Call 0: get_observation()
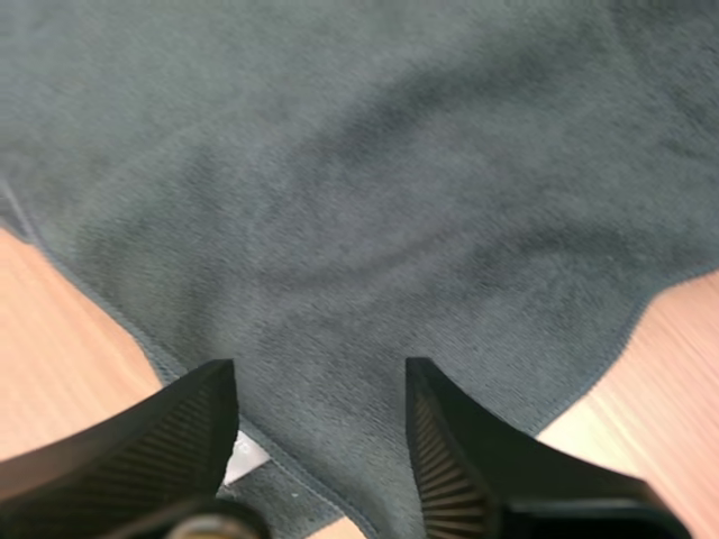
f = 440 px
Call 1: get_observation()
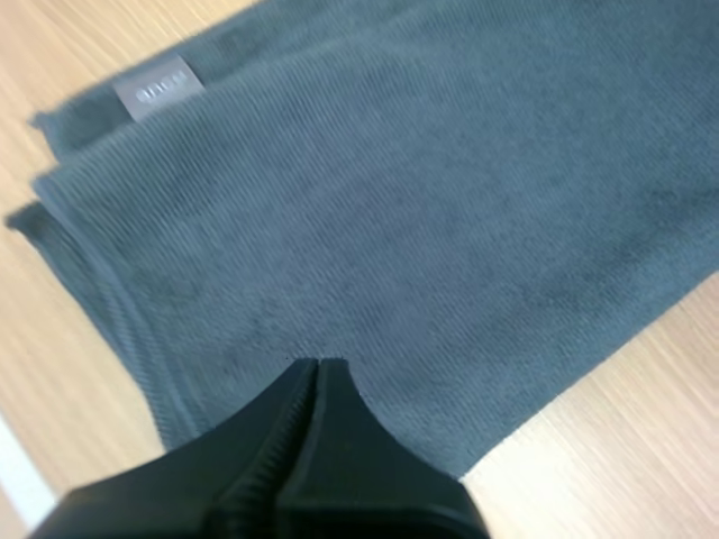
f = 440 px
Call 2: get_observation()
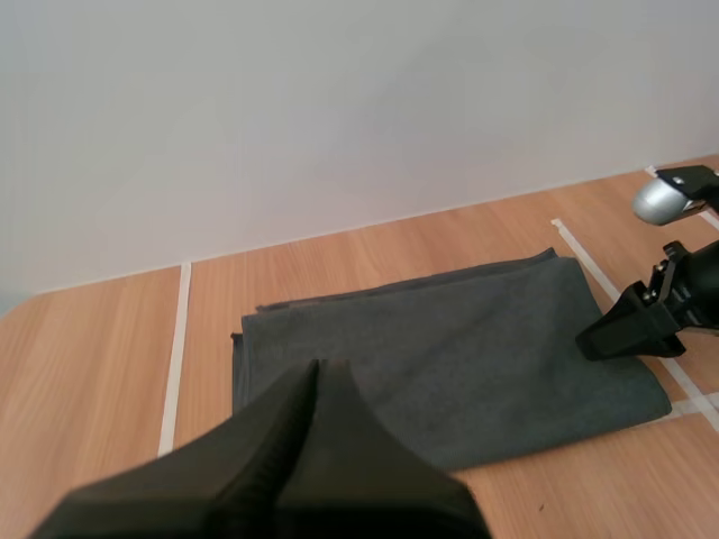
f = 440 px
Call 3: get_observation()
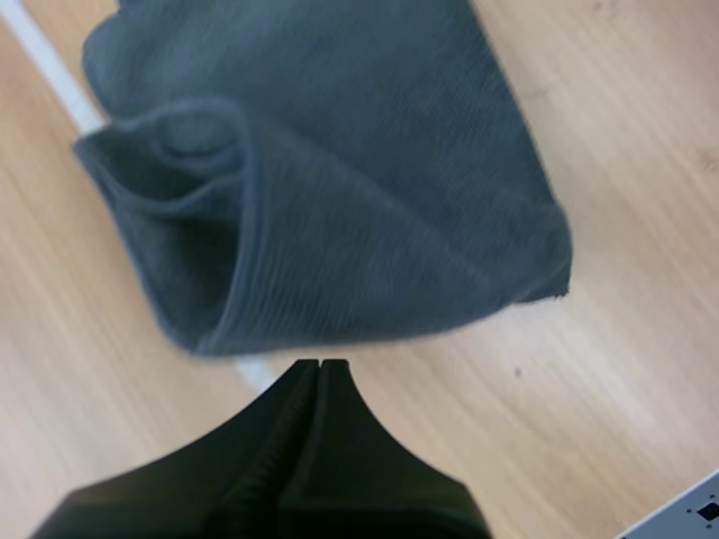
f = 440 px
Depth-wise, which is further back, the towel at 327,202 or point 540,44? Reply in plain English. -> Point 540,44 is the farther one.
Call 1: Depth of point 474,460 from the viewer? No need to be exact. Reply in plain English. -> Around 166 mm.
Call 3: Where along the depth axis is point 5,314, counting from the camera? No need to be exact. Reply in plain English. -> Roughly 223 mm.
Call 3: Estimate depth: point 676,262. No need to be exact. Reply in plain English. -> 207 mm from the camera.
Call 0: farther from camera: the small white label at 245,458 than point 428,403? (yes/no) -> yes
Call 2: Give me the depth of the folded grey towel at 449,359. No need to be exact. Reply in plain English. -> I'd estimate 471 mm.
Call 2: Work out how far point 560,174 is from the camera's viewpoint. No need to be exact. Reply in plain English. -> That's 596 mm.
